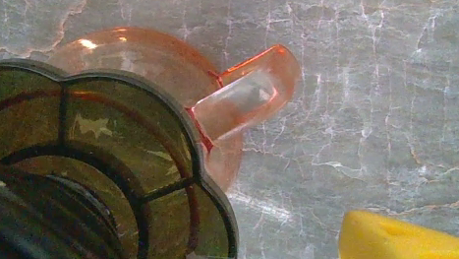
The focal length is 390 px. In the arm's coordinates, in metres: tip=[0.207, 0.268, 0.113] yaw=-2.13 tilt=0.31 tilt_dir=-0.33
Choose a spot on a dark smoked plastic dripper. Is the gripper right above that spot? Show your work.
Dark smoked plastic dripper: pixel (89, 147)
Going straight down, the gripper lands at: (214, 214)
Gap right in the image ≈ -0.031 m
Gap up in the image ≈ 0.018 m
Image right, in the arm's axes = (cos(yaw), sin(yaw)) = (cos(-2.13), sin(-2.13)) = (-0.531, -0.848)
Image up, in the arm's axes = (-sin(yaw), cos(yaw)) = (0.848, -0.531)
Move = gap right · image right + gap up · image up = -0.031 · (-0.531, -0.848) + 0.018 · (0.848, -0.531) = (0.032, 0.017) m
Target = tip + move = (0.207, 0.268) + (0.032, 0.017) = (0.239, 0.285) m
Distance to move = √(0.032² + 0.017²) = 0.036 m
Lined up (within 0.02 m)? 0.036 ≥ 0.02, so no
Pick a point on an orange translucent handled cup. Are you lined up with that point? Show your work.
Orange translucent handled cup: pixel (243, 92)
Going straight down, the gripper lands at: (214, 214)
Gap right in the image ≈ 0.008 m
Gap up in the image ≈ 0.029 m
Image right, in the arm's axes = (cos(yaw), sin(yaw)) = (cos(-2.13), sin(-2.13)) = (-0.531, -0.848)
Image up, in the arm's axes = (-sin(yaw), cos(yaw)) = (0.848, -0.531)
Move = gap right · image right + gap up · image up = 0.008 · (-0.531, -0.848) + 0.029 · (0.848, -0.531) = (0.020, -0.022) m
Target = tip + move = (0.207, 0.268) + (0.020, -0.022) = (0.227, 0.246) m
Distance to move = √(0.020² + (-0.022)²) = 0.030 m
Lined up (within 0.02 m)? 0.030 ≥ 0.02, so no
